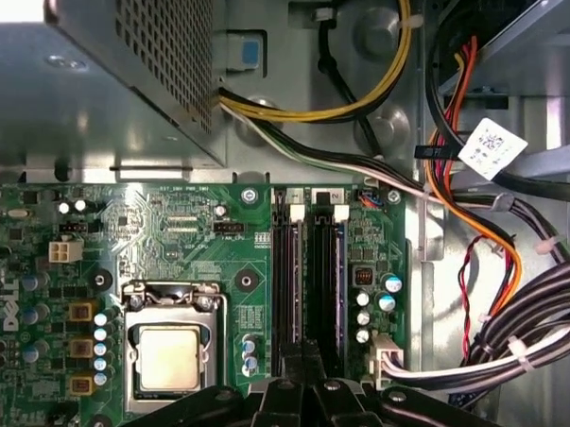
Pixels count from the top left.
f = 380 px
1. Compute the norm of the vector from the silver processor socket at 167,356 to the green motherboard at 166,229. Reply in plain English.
Straight-line distance, the silver processor socket at 167,356 to the green motherboard at 166,229: 6.3 centimetres.
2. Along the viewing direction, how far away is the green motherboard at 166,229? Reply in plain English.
The camera is separated from the green motherboard at 166,229 by 18.9 centimetres.
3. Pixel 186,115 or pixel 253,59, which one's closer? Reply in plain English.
Between pixel 253,59 and pixel 186,115, the one more in the foreground is pixel 186,115.
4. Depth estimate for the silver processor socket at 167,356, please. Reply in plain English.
The depth of the silver processor socket at 167,356 is 18.2 centimetres.
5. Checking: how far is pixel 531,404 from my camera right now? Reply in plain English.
From the viewpoint of this photo, pixel 531,404 is 20.6 centimetres away.
